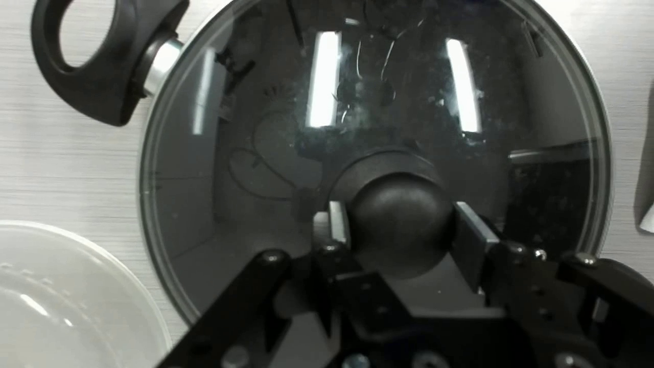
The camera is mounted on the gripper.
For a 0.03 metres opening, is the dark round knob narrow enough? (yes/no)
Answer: no
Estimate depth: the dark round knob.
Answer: It's roughly 0.148 metres from the lens.
